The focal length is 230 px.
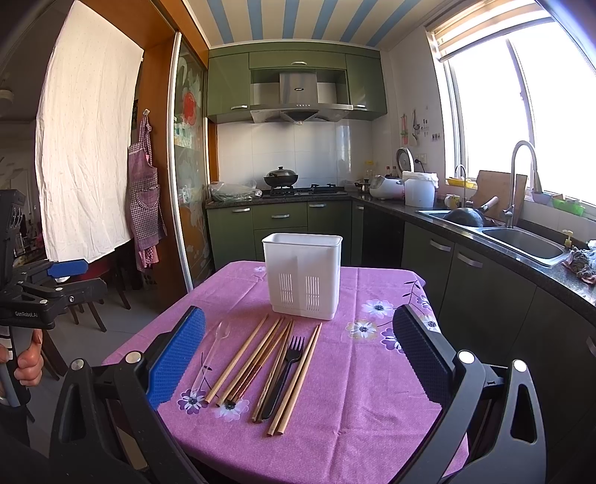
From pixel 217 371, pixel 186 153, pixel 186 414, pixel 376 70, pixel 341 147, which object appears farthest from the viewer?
pixel 341 147

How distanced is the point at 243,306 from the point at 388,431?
390mm

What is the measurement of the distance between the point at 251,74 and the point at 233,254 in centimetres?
177.9

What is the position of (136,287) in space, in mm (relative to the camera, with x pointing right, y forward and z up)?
(-1697, 1987, -447)

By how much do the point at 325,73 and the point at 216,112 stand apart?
1.14 meters

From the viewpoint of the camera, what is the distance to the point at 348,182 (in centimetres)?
243.3

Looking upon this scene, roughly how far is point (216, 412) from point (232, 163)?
7.824ft

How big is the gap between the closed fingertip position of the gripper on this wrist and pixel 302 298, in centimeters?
31.1

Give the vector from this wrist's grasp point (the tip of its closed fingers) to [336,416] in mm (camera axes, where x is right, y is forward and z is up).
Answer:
(50, 98, -178)

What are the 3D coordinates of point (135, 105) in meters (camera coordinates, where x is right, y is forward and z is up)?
(-1.156, 1.108, 1.010)

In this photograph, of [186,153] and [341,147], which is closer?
[186,153]

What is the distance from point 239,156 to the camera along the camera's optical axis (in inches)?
89.02

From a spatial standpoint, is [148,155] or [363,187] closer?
[148,155]

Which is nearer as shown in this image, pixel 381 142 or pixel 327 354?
pixel 327 354

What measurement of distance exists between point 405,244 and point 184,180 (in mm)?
1498

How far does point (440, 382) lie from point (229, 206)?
1.96m

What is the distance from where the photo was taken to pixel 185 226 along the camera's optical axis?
148.0 centimetres

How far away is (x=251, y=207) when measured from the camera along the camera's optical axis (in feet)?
6.22

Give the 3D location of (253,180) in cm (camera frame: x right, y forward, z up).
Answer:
(-45.2, 232.8, 68.4)

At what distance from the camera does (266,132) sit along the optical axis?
2.21 metres

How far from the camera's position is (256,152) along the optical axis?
89.26 inches

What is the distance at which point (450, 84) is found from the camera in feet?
3.69

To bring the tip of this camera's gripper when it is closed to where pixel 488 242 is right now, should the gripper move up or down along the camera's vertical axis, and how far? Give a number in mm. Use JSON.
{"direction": "up", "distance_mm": 48}

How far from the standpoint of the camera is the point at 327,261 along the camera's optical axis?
390mm

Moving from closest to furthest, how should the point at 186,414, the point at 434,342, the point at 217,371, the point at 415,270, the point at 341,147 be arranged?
the point at 434,342, the point at 186,414, the point at 217,371, the point at 415,270, the point at 341,147

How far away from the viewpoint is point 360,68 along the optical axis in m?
1.72

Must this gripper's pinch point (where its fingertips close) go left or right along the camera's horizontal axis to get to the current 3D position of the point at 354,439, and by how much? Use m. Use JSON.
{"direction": "right", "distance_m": 0.067}
